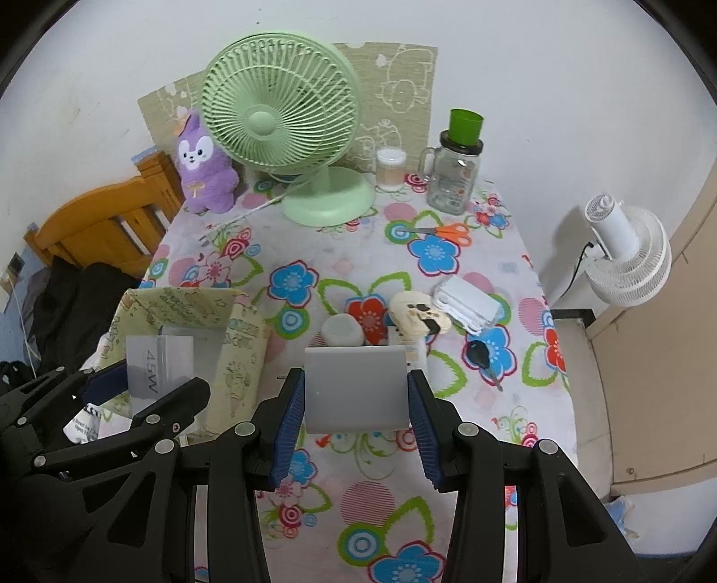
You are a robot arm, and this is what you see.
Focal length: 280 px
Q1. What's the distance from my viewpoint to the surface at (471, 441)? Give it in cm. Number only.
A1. 6.7

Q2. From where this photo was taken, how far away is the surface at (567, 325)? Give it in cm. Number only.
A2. 110.5

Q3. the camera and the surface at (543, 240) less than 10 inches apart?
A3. no

